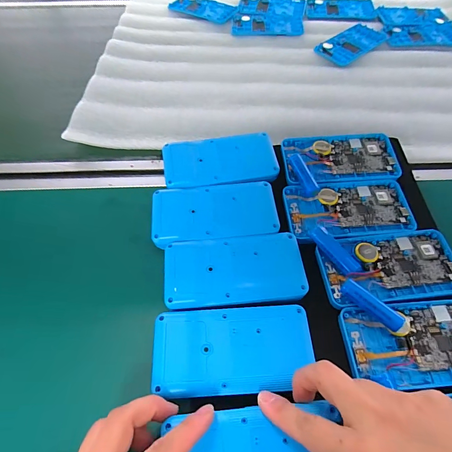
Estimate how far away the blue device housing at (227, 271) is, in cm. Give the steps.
Edges: (164, 277), (303, 265)
Real span ≈ 12.1 cm
Span in pixels = √((303 - 164)² + (277 - 265)²) = 140 px
Focal length ≈ 310 px
Depth = focal length × real span / span in pixels = 310 × 12.1 / 140 = 26.8 cm
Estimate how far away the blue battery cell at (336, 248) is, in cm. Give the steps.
Edges: (311, 228), (355, 273)
Real span ≈ 5.6 cm
Span in pixels = √((355 - 311)² + (273 - 228)²) = 63 px
Depth = focal length × real span / span in pixels = 310 × 5.6 / 63 = 27.6 cm
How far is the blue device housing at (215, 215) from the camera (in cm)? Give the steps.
Edges: (151, 220), (275, 202)
Real span ≈ 12.2 cm
Span in pixels = √((275 - 151)² + (220 - 202)²) = 125 px
Depth = focal length × real span / span in pixels = 310 × 12.2 / 125 = 30.3 cm
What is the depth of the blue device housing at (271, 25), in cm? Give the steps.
Edges: (231, 25), (303, 25)
Real span ≈ 11.8 cm
Span in pixels = 303 - 231 = 72 px
Depth = focal length × real span / span in pixels = 310 × 11.8 / 72 = 50.8 cm
